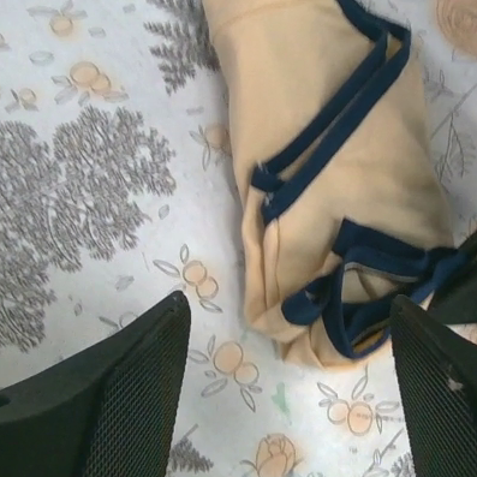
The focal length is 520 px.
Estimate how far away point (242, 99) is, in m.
0.209
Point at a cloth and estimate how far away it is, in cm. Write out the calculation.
Pixel: (340, 190)
Opposite edges: (235, 167), (428, 140)
Apparent span = √((428 − 235)² + (167 − 140)²) = 195 px
Actual span ≈ 8.6 cm
Depth = focal length × actual span / apparent span = 520 × 8.6 / 195 = 22.9 cm
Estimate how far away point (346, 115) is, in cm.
21.2
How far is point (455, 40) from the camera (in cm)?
26.7
